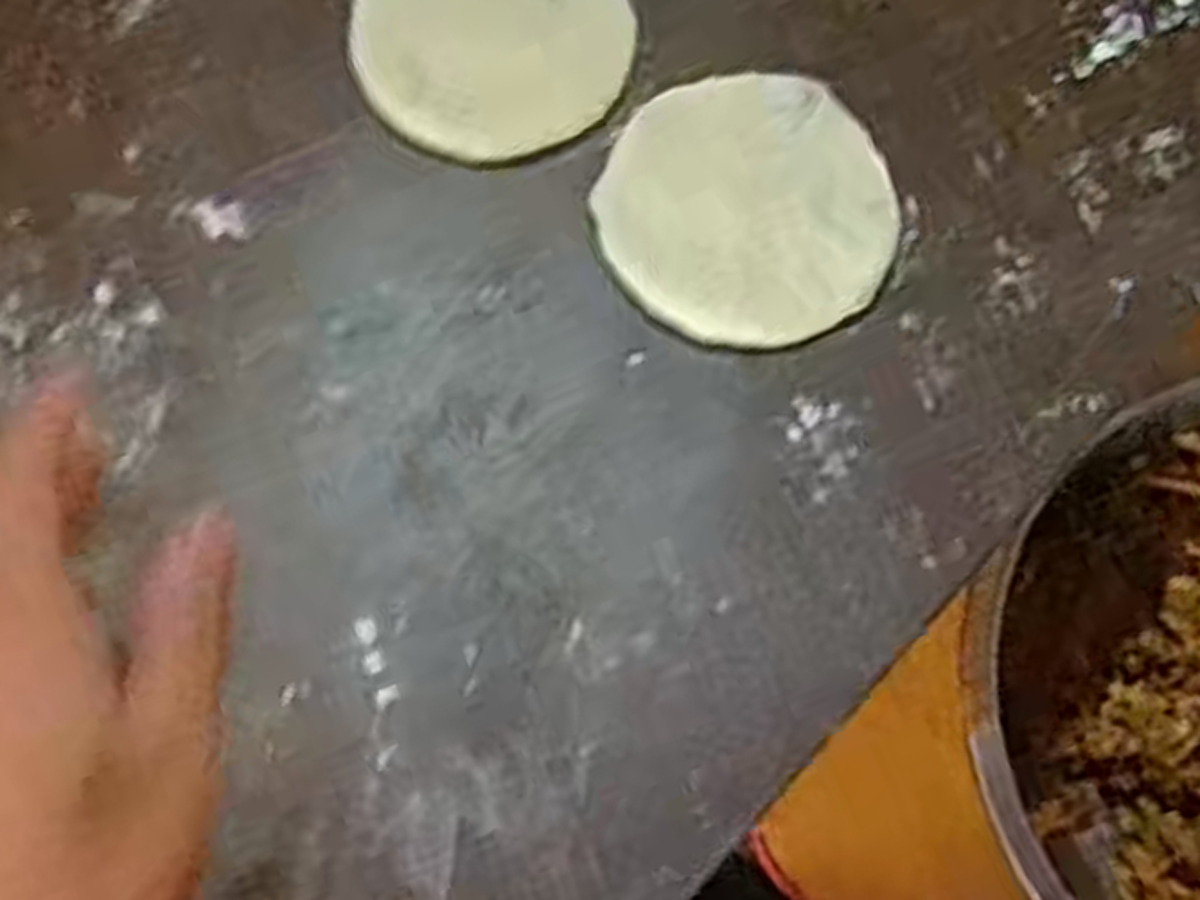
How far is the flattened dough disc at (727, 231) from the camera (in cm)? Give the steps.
Opposite edges: (588, 213), (903, 213)
True size ≈ 10.6 cm
Size in pixels = 903 - 588 = 315 px
Focal length ≈ 1440 px
Depth = focal length × true size / size in pixels = 1440 × 10.6 / 315 = 48.5 cm
